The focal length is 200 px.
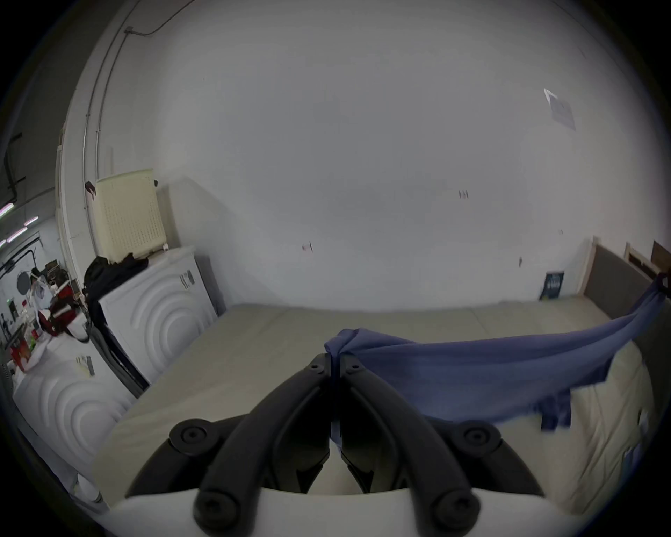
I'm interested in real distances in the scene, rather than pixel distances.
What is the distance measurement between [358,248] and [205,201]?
80.4 centimetres

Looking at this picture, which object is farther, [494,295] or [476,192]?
[494,295]

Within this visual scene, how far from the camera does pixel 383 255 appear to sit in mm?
793

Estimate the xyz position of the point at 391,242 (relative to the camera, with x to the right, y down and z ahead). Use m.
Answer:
(0.220, -0.108, 0.764)

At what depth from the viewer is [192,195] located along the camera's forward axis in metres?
0.838

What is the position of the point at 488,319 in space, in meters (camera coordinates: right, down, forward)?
(0.536, 0.176, 0.552)

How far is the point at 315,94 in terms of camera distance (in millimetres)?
566

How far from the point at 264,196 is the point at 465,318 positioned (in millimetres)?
919

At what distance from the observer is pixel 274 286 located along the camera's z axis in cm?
96.8

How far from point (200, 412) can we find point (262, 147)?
3.101ft

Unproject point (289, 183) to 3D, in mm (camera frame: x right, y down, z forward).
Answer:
(-185, -348, 738)

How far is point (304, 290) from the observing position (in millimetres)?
939

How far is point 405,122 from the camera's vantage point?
56.2 cm

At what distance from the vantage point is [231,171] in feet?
2.474

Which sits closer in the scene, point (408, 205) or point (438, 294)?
point (408, 205)

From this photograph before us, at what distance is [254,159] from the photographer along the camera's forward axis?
717mm

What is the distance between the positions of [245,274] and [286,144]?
0.666 metres

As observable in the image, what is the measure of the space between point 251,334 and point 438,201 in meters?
0.843

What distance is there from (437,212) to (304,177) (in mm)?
533

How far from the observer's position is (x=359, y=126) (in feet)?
1.968

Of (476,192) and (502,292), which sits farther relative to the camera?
(502,292)

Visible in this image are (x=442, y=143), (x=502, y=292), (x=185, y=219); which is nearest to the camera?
(x=442, y=143)

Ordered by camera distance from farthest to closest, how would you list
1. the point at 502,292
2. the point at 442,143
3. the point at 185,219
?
the point at 185,219
the point at 502,292
the point at 442,143
